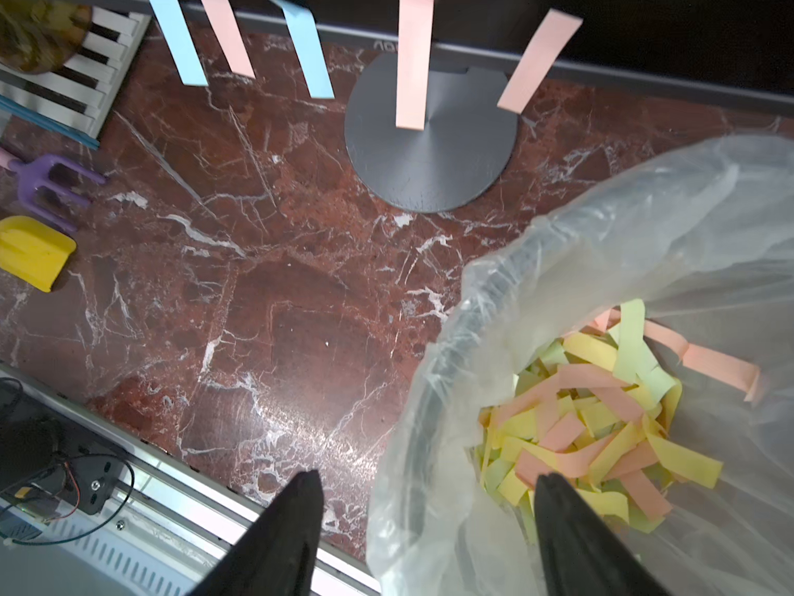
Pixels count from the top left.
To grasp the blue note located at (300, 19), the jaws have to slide left.
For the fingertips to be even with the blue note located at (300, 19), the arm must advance 21 cm.
